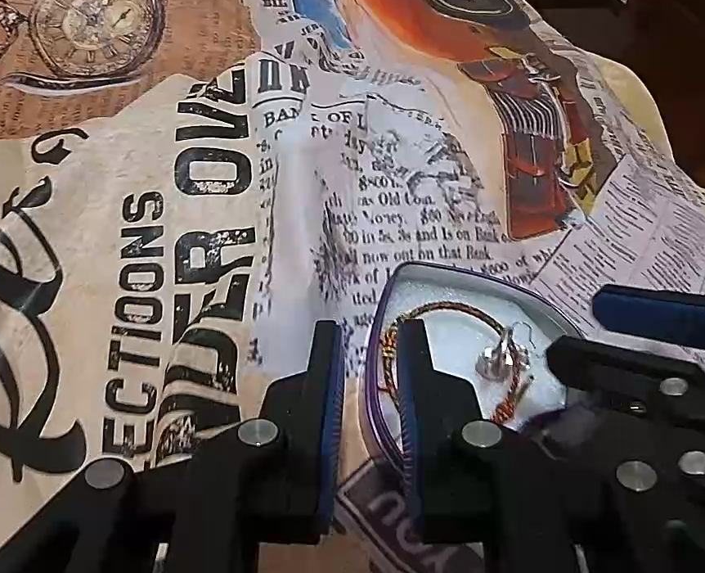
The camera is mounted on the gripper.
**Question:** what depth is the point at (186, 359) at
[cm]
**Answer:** It's about 19.3 centimeters away.

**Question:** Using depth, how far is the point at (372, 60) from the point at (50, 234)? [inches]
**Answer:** About 12.2 inches.

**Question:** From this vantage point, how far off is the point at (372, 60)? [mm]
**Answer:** Maybe 410 millimeters.

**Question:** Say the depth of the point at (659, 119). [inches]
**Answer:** Its depth is about 18.2 inches.

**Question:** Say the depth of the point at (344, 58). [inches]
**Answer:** About 16.2 inches from the camera.

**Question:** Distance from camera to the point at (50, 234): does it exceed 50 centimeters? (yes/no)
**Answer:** No

